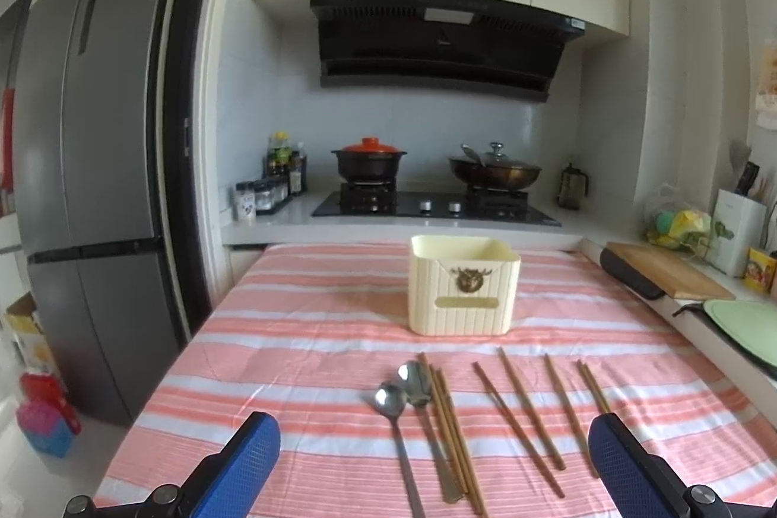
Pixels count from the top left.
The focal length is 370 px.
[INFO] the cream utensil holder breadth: 0.159 m
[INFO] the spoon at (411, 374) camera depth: 0.442 m
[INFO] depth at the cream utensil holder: 0.523 m
